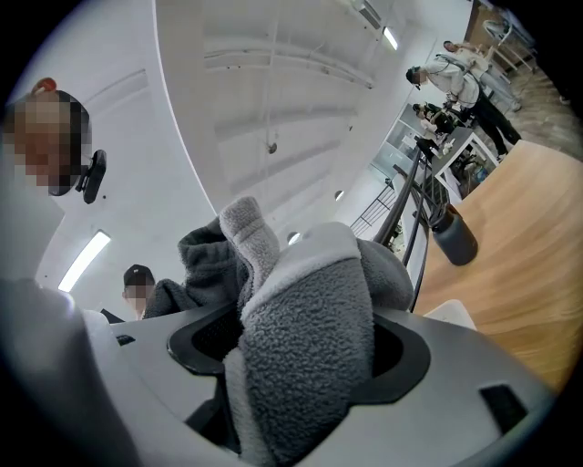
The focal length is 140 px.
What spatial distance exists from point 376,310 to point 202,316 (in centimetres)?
10.8

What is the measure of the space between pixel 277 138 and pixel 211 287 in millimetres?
3013

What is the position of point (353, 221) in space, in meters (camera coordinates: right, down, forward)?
(2.727, -0.663, 5.798)

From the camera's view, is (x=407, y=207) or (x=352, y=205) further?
(x=352, y=205)

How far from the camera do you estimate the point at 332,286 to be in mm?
66

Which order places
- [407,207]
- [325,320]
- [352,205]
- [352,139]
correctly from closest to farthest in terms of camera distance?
[325,320] → [407,207] → [352,139] → [352,205]

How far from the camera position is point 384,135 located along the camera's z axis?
3698mm

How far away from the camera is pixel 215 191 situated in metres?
1.014

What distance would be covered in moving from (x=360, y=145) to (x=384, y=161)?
118.0 cm

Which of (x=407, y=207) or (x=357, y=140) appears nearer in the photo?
(x=407, y=207)

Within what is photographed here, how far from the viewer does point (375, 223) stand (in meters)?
5.172

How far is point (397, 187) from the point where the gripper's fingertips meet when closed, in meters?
4.673

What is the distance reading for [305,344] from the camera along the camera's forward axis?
0.056 m

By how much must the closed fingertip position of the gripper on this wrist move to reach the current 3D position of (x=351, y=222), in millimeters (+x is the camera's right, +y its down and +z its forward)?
(2641, -682, 5783)

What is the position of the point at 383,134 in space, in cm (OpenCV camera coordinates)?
(323.6, -359.8, 368.2)

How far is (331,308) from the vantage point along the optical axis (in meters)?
0.061

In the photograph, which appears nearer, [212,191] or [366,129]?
[212,191]

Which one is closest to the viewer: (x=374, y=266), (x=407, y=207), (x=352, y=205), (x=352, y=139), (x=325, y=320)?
(x=325, y=320)

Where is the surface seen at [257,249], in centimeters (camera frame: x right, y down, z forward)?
(-2.1, 0.8, 8.1)

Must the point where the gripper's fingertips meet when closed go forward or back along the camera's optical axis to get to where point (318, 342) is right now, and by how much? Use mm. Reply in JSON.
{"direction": "back", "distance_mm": 51}

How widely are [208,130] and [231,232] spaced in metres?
0.972

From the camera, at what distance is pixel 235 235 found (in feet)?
0.268

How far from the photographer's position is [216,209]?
1.167 meters

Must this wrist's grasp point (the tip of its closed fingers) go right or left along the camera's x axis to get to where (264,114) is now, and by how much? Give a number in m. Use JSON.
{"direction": "left", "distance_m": 0.462}

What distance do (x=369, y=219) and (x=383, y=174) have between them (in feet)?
6.130

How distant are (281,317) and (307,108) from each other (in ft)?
11.239

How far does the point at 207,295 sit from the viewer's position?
101 mm
